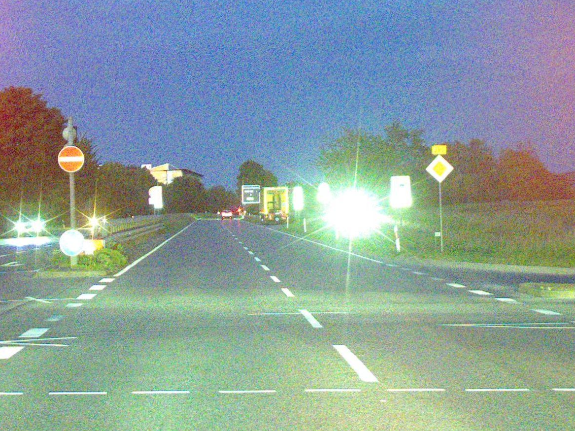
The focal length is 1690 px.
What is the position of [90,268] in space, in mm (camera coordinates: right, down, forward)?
(-4395, 1183, 37608)

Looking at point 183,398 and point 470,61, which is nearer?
point 183,398

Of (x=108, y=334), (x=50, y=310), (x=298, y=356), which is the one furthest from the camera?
(x=50, y=310)

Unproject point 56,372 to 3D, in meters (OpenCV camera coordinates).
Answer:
(-2.16, 1.46, 15.67)

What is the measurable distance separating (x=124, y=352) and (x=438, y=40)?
108 ft

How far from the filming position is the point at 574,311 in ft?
83.8

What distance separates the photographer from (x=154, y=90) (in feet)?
128

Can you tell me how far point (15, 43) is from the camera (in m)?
38.5

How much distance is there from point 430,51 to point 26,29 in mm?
15299

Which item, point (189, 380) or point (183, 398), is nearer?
point (183, 398)

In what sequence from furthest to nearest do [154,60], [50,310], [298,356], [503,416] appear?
[154,60] → [50,310] → [298,356] → [503,416]

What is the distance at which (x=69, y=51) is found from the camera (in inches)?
1531

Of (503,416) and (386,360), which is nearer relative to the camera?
(503,416)

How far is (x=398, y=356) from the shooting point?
17.4 metres

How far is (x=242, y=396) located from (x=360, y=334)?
6843 mm

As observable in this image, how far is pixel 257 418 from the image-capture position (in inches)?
475

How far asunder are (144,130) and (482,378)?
80.7 feet

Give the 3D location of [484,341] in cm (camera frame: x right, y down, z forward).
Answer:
(227, 144, 1953)

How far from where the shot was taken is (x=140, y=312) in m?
25.1

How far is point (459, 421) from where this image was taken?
1204 cm

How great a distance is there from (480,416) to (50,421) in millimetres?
3124

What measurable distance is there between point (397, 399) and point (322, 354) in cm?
407

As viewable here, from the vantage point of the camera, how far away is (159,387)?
46.9 feet
